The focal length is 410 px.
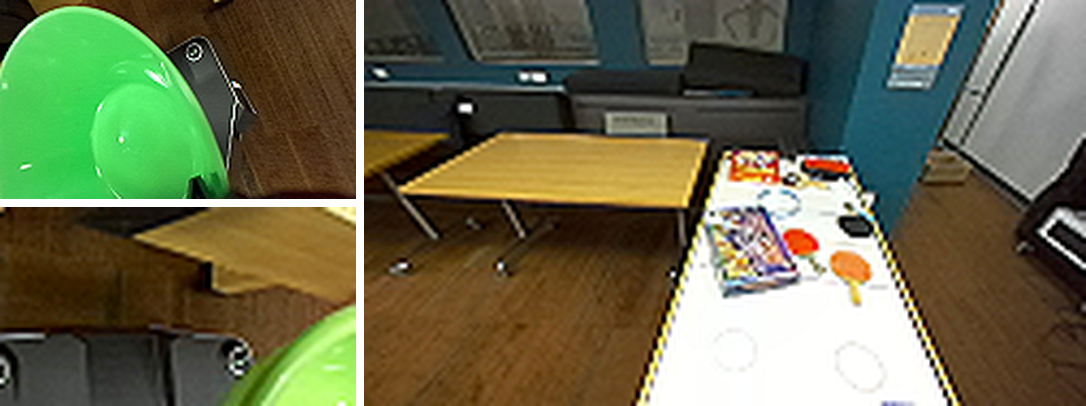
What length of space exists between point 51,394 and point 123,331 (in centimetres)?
22.0

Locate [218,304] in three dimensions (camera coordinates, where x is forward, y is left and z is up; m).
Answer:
(1.297, -0.121, 0.007)

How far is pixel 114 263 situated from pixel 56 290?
183mm

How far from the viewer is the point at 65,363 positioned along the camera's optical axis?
2.245 feet

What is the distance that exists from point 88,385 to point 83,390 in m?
0.012

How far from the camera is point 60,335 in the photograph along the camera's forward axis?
687 millimetres

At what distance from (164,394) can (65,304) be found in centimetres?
34.8

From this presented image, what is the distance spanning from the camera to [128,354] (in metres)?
0.813

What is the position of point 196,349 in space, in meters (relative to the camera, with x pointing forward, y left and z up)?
(0.871, -0.035, -0.090)

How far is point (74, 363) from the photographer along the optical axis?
693mm

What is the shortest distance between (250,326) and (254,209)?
3.754 ft

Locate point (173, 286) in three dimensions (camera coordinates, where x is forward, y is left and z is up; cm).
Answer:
(119.4, 1.6, 5.9)

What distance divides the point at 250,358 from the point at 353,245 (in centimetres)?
68.6

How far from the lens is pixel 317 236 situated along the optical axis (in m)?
0.281

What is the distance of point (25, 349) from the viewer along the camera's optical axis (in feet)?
2.120

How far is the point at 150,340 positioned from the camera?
0.853 meters

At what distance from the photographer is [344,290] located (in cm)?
40.3

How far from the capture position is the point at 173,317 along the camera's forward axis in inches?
46.85
